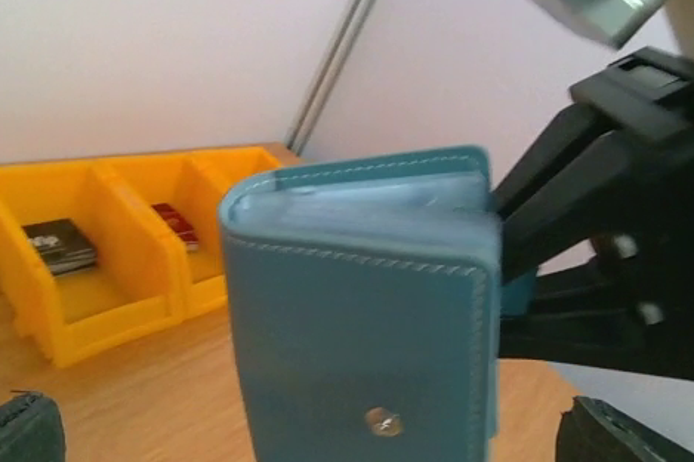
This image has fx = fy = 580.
left or right to line up w/ the slate-blue folding card holder at (370, 365)?
Right.
After a 9 cm push forward along its pointing axis, is the end effector still shy of the slate-blue folding card holder at (370, 365)? (Y/N)
N.
